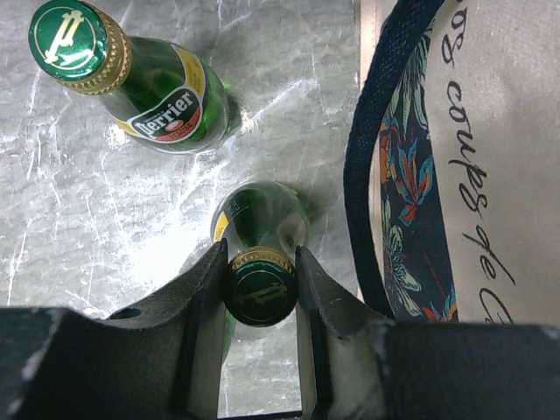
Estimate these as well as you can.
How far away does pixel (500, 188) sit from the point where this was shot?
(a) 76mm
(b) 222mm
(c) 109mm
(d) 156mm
c
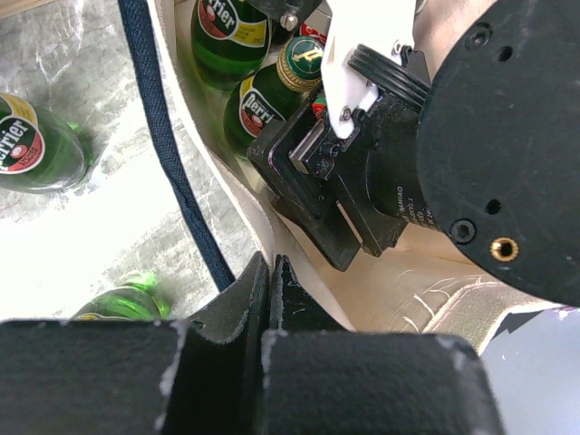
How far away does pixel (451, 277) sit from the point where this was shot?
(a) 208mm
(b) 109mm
a
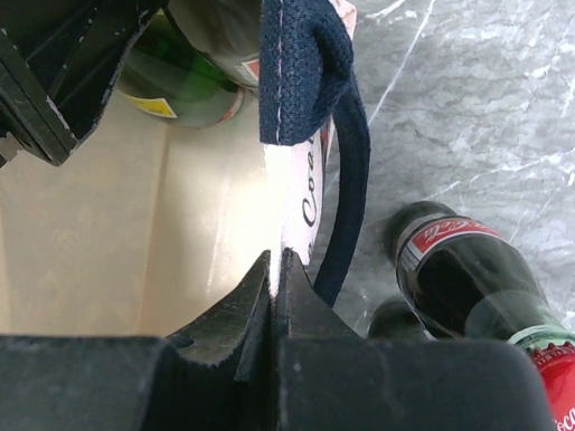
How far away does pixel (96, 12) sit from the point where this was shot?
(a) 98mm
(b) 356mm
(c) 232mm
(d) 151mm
d
